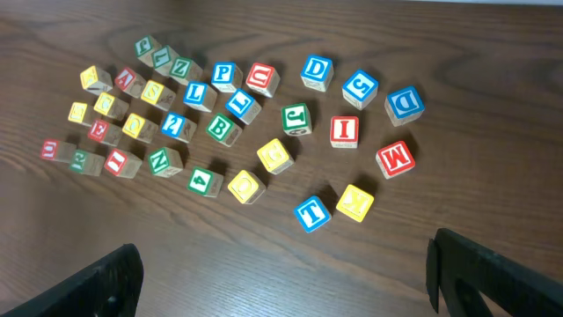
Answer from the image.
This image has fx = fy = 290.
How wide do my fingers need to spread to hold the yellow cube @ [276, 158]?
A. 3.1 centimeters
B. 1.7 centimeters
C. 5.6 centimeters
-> A.
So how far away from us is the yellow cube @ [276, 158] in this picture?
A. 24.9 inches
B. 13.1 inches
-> B.
